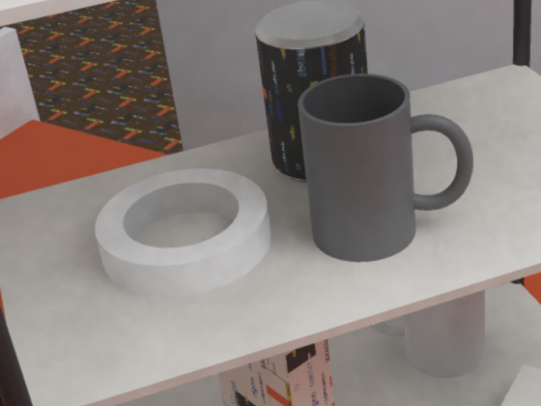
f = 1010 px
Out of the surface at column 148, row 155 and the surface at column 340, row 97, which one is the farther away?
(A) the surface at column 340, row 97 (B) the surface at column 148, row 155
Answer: (B) the surface at column 148, row 155
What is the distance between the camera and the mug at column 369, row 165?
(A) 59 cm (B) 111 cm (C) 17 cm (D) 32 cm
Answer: (A) 59 cm
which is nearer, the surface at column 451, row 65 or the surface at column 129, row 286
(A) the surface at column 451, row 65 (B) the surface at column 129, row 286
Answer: (B) the surface at column 129, row 286
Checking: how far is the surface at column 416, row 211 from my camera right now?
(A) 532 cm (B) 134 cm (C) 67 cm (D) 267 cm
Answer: (C) 67 cm
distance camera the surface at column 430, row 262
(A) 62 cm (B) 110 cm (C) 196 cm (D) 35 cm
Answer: (A) 62 cm
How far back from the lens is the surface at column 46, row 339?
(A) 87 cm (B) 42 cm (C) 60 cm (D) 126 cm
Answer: (C) 60 cm
